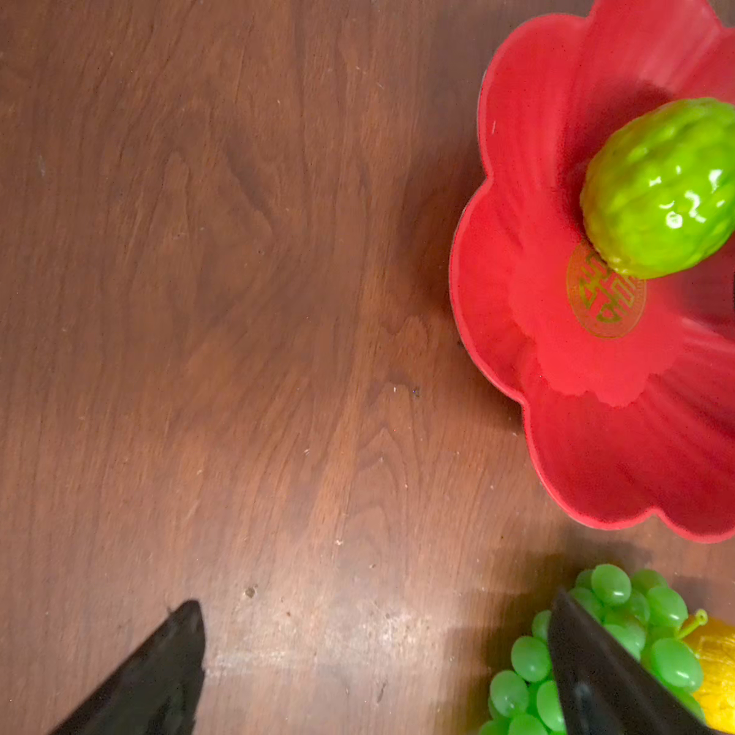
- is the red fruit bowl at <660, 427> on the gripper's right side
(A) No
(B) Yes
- (B) Yes
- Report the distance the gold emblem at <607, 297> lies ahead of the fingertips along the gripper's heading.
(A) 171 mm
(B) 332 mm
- (A) 171 mm
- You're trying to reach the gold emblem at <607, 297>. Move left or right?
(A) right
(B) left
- (A) right
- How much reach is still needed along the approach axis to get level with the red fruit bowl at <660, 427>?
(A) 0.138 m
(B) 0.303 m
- (A) 0.138 m
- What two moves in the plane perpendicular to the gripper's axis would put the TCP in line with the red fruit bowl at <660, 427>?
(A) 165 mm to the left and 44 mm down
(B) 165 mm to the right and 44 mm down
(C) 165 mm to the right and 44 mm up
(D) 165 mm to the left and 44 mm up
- (B) 165 mm to the right and 44 mm down
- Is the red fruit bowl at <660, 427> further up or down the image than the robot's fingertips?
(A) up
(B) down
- (A) up
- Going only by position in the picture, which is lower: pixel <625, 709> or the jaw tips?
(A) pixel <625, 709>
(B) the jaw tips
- (A) pixel <625, 709>
